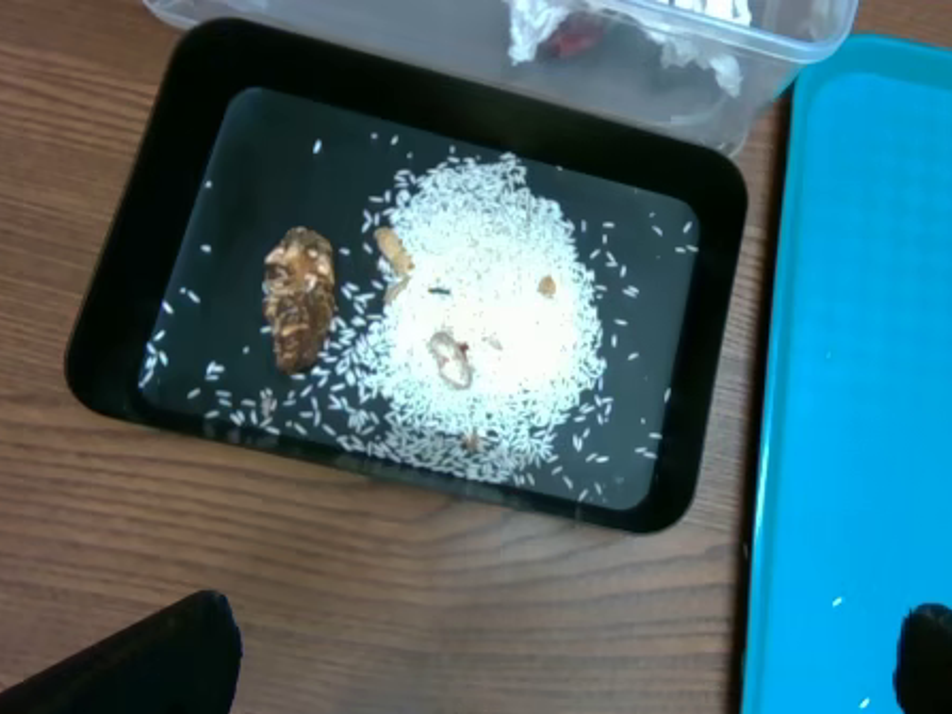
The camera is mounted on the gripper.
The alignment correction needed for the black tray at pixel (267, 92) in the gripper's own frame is 15.2 centimetres left and 5.3 centimetres up.
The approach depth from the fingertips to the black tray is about 30.1 centimetres.
